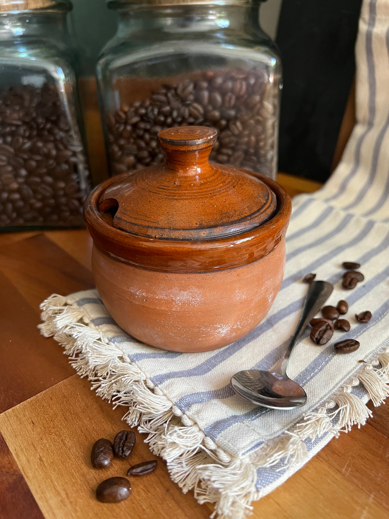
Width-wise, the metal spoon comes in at 33 millimetres.
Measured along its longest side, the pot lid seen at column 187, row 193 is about 85 millimetres.
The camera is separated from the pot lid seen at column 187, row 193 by 280 millimetres.
